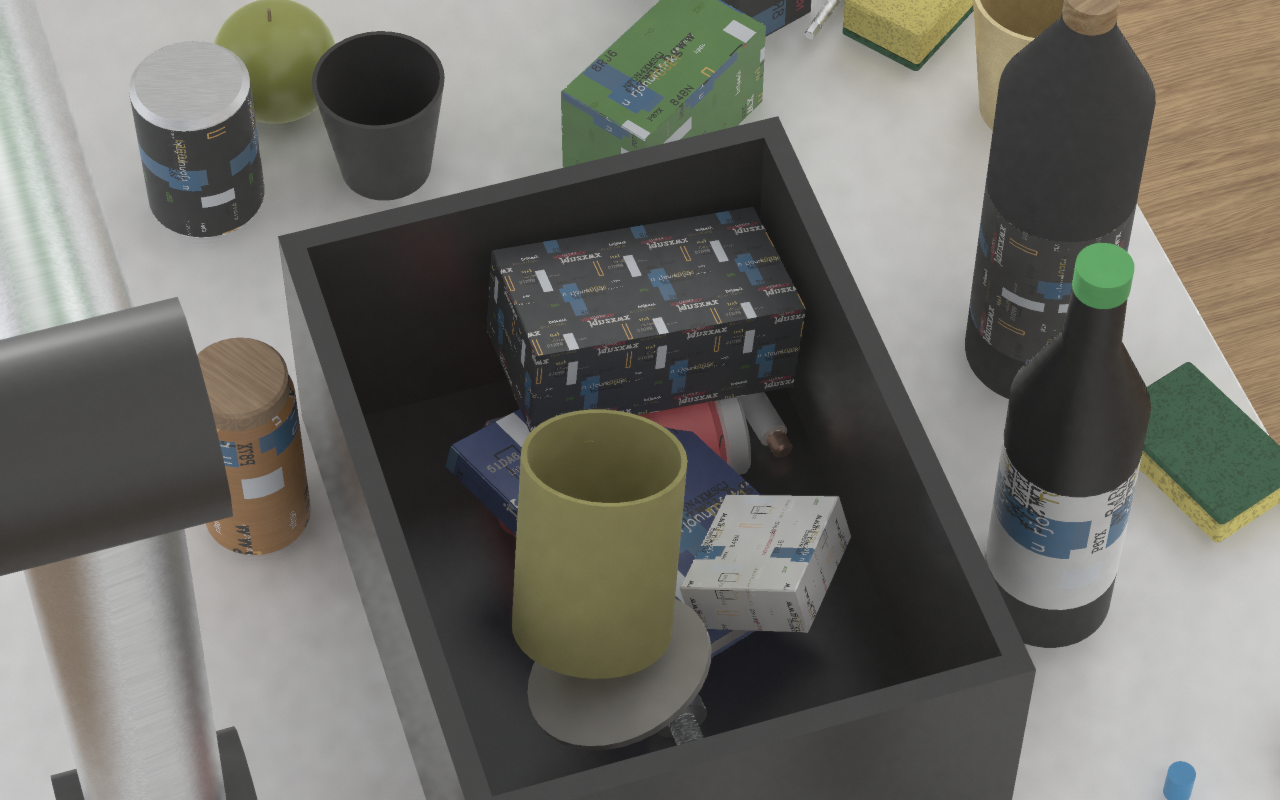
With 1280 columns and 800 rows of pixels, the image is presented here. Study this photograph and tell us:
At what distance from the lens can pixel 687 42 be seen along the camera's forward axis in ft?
6.799

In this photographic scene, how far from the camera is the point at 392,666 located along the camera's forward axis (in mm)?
1821

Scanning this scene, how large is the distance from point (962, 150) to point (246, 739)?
2.031 ft

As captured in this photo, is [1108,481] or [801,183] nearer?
[1108,481]

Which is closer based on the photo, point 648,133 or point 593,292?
point 593,292

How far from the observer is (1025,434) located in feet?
5.730

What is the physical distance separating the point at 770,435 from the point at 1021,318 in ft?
0.541

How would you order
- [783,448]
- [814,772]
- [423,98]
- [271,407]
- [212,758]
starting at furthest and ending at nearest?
1. [423,98]
2. [783,448]
3. [271,407]
4. [814,772]
5. [212,758]

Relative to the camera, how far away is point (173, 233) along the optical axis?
2.071 meters

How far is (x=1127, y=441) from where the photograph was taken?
1.740 meters

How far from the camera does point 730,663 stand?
1874mm

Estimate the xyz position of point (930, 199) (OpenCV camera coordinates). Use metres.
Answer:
(0.186, -0.128, 2.090)

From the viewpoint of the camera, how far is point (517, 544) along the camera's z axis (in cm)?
171.2

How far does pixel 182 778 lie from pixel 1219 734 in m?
0.643

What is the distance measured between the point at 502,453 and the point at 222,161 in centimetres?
30.0

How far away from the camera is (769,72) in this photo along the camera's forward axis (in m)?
2.156

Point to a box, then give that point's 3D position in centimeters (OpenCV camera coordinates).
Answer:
(665, 81), at (1.6, -20.0, 205.2)

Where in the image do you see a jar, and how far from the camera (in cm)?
(257,445), 183.2 cm

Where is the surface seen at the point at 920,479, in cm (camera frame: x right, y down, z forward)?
(15.0, 4.3, 174.9)
